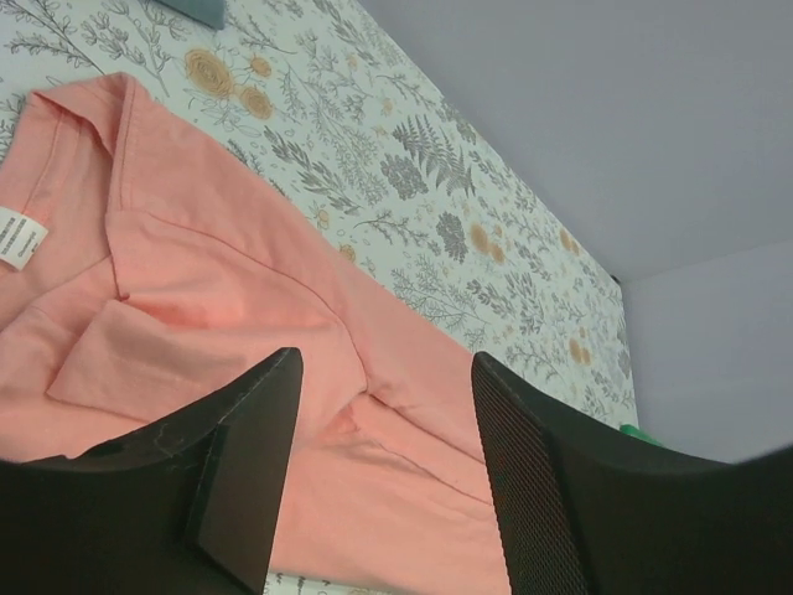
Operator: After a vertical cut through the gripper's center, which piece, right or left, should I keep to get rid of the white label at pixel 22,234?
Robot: right
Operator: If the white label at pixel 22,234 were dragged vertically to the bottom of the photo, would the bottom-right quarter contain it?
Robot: no
